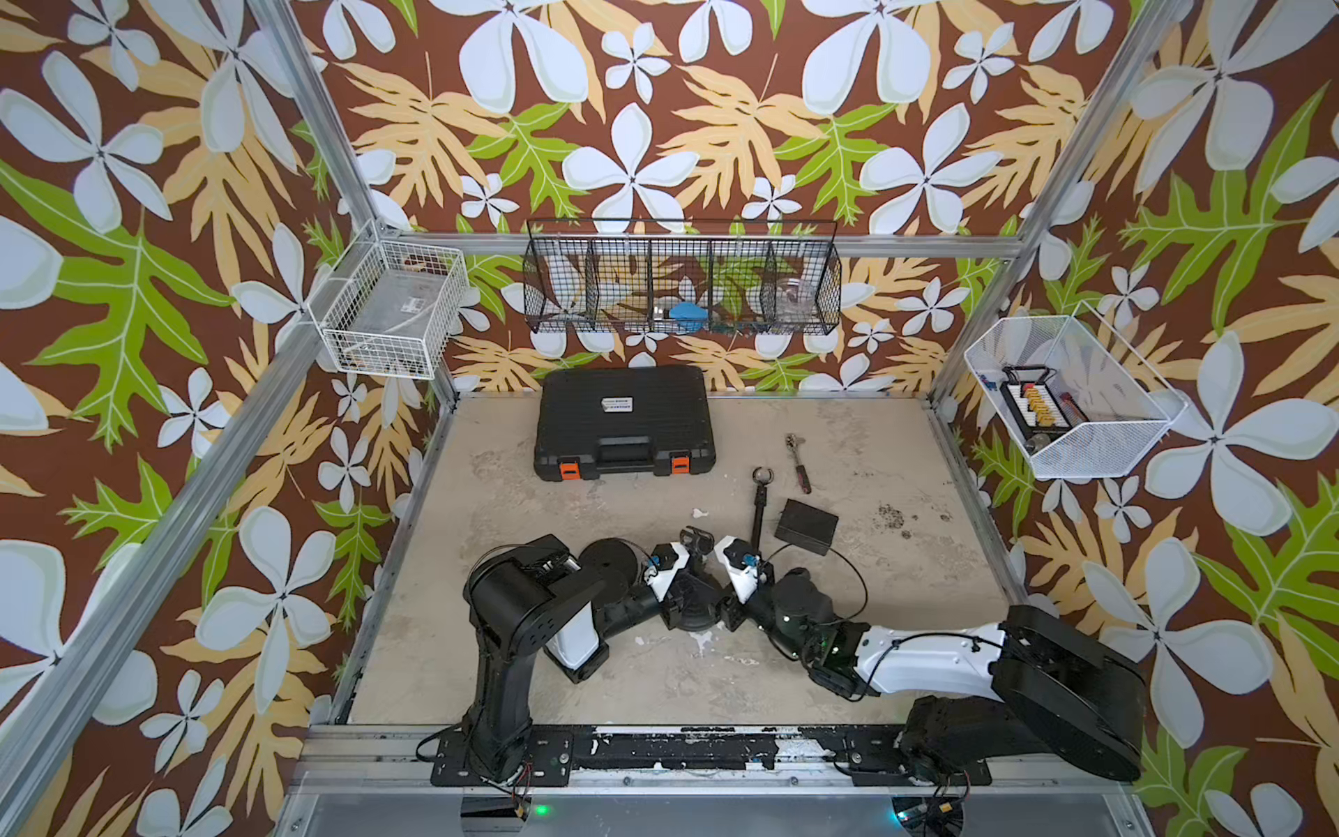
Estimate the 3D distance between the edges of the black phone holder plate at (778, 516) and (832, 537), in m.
0.10
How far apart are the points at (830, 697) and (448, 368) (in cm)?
105.4
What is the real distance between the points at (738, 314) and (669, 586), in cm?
61.0
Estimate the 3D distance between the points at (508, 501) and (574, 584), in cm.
54.2
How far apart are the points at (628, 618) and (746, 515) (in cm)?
34.5
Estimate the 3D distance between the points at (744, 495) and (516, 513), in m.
0.47
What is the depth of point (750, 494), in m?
1.06
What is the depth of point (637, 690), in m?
0.82
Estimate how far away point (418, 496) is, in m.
1.11
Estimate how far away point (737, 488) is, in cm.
106.7
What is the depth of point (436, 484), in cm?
108.4
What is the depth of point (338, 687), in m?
0.86
